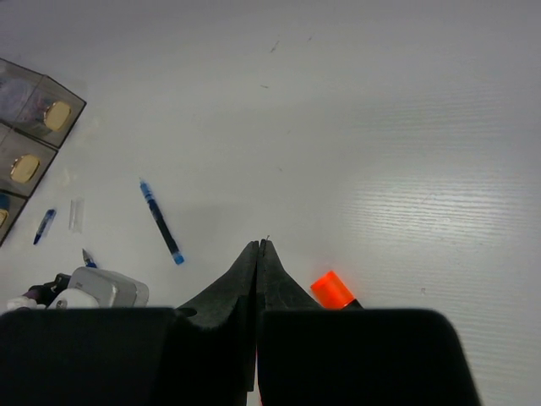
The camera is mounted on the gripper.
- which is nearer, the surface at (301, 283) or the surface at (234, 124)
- the surface at (301, 283)
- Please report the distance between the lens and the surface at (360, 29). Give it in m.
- 0.37 m
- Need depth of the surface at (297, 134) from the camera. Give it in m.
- 0.36 m
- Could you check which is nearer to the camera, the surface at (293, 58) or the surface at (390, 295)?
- the surface at (390, 295)
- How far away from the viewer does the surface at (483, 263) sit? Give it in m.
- 0.27 m
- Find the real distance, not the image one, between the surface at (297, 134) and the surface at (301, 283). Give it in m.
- 0.16 m
